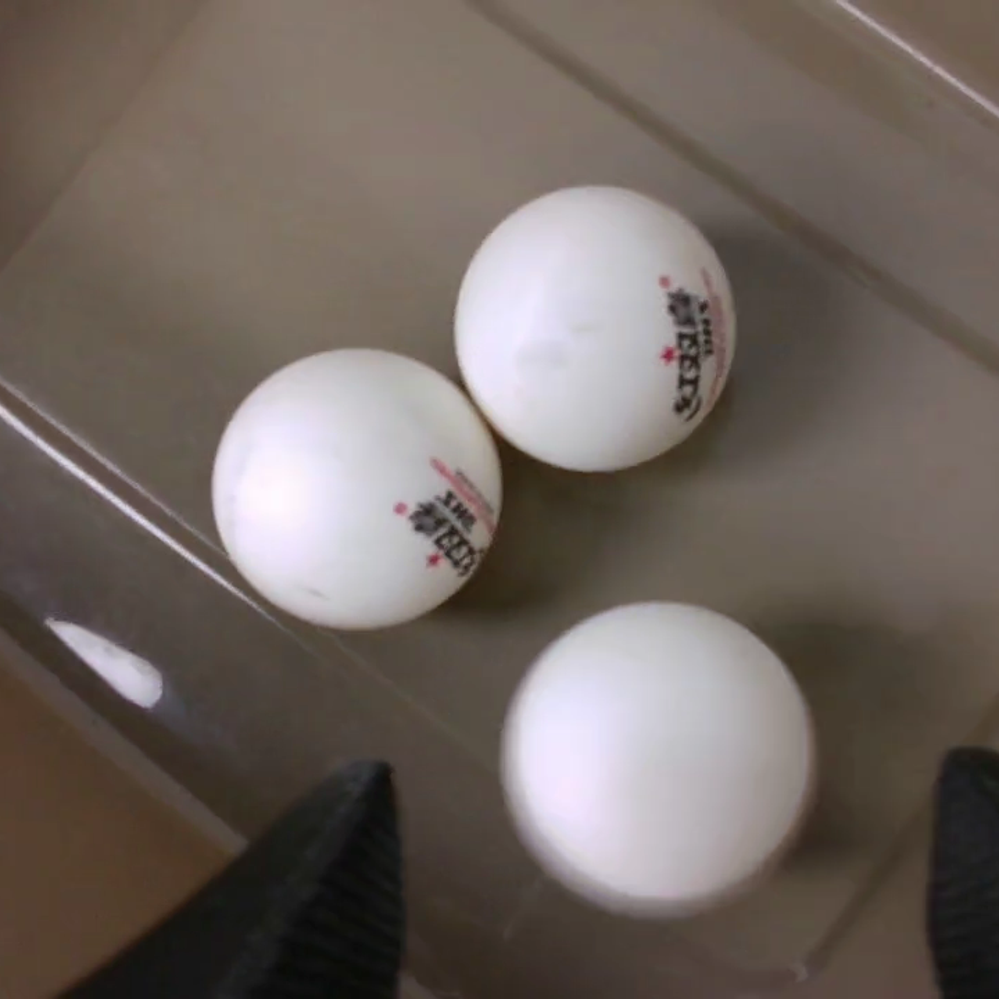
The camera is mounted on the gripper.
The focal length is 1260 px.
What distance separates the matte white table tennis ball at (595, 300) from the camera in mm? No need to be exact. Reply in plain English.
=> The matte white table tennis ball at (595, 300) sits about 164 mm away.
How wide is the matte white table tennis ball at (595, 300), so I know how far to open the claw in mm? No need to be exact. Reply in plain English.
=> 39 mm or so.
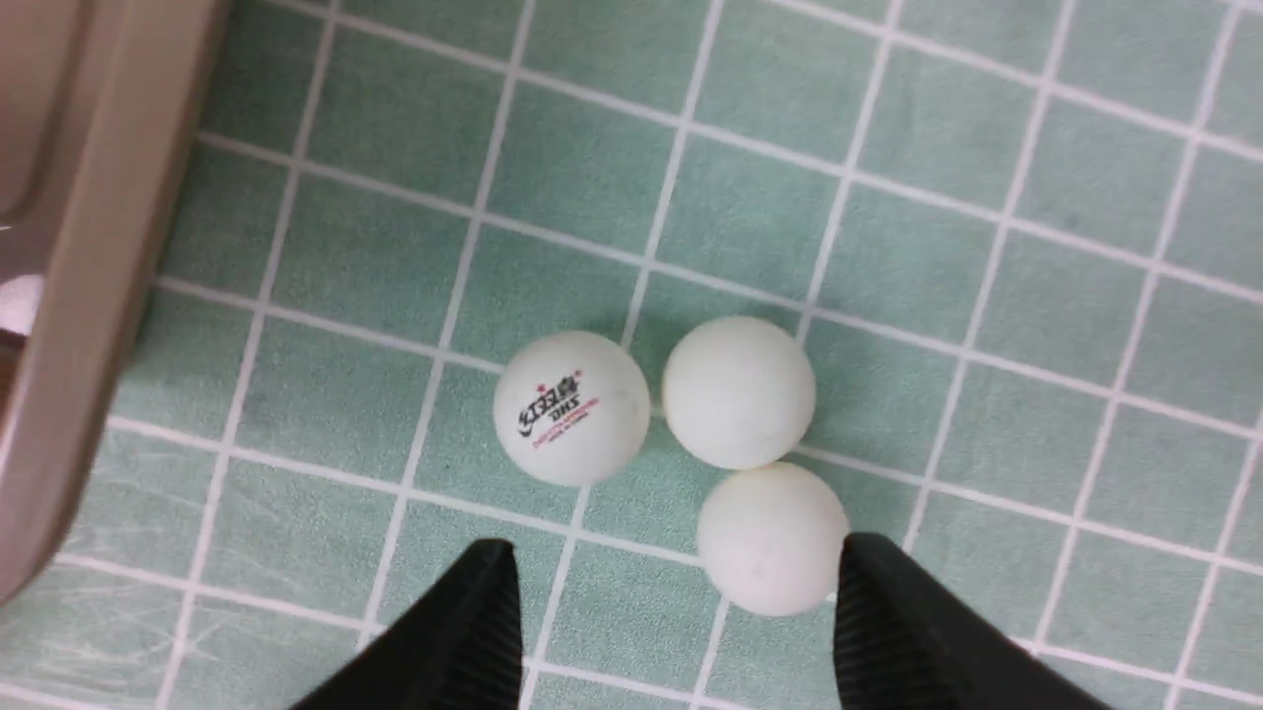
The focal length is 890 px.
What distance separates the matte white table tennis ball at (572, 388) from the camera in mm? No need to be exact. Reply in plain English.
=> The matte white table tennis ball at (572, 388) sits about 213 mm away.
